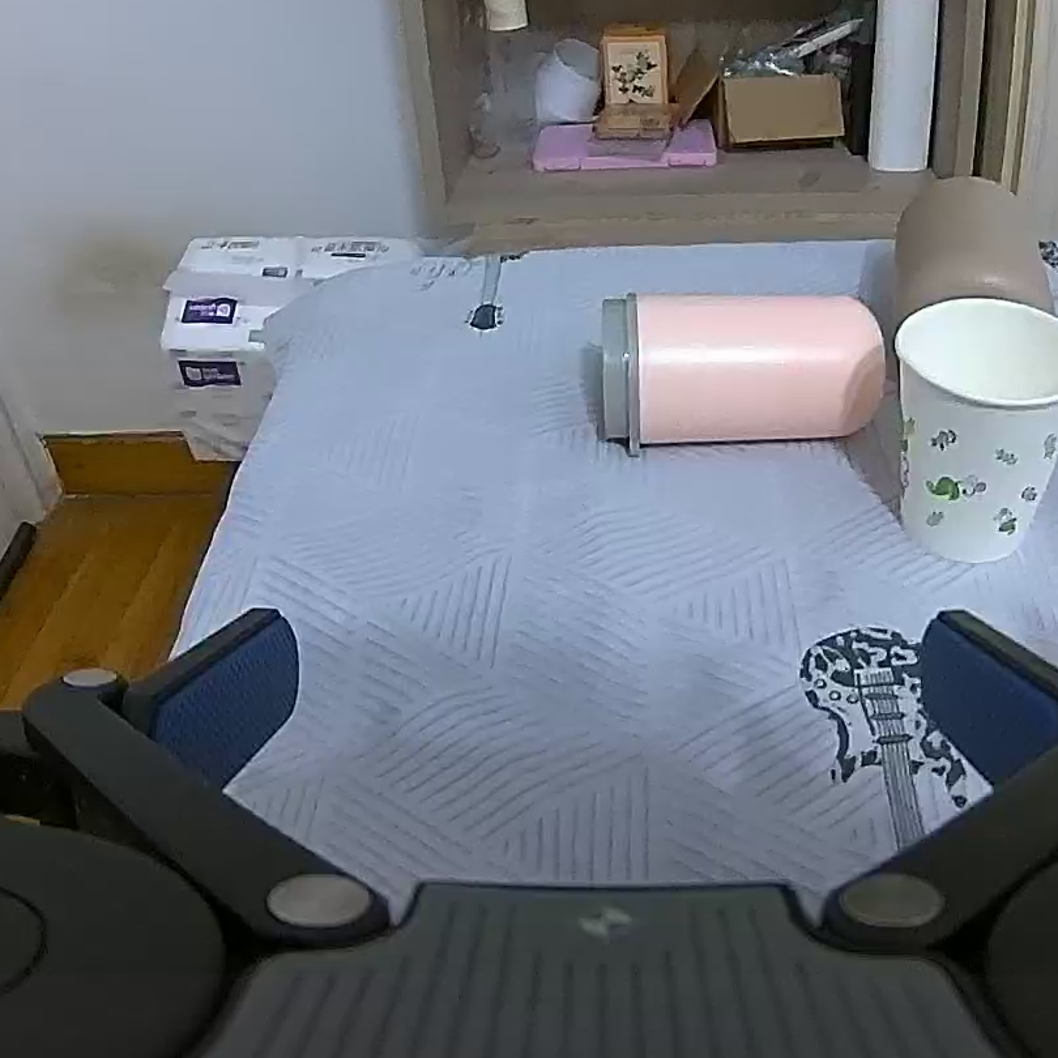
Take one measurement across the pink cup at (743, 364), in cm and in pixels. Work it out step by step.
Physical span ≈ 5.9 cm
Endpoints: (743, 297), (743, 440)
Apparent span = 440 − 297 = 143 px
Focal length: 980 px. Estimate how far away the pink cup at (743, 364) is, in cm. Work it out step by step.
Distance from the camera = focal length × physical span ÷ apparent span = 980 × 5.9 ÷ 143 = 40.4 cm
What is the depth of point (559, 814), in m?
0.27
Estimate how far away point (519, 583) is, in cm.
34.9
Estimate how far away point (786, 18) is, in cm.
100.6
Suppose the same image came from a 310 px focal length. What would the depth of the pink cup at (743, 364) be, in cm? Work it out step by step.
Distance from the camera = focal length × physical span ÷ apparent span = 310 × 5.9 ÷ 143 = 12.8 cm
